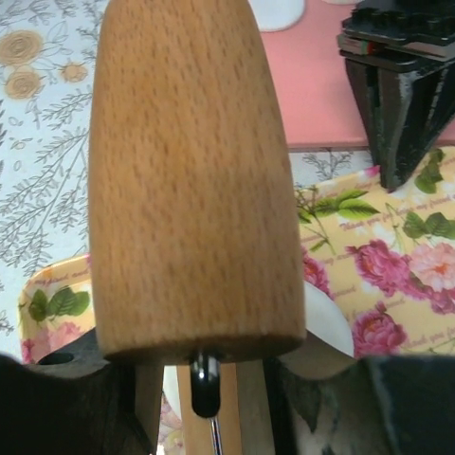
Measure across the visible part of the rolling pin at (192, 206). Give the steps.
True size ≈ 3.7 cm
Edge pixels: (89, 212), (294, 202)
Size in the image = √((294 - 89)² + (212 - 202)²) = 205 px
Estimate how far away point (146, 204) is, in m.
0.066
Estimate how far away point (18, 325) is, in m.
0.234
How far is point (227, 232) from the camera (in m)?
0.065
